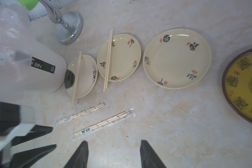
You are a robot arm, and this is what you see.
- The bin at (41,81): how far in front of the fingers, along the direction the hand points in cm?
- ~25.5 cm
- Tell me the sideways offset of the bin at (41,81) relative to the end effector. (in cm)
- 24.3 cm to the left
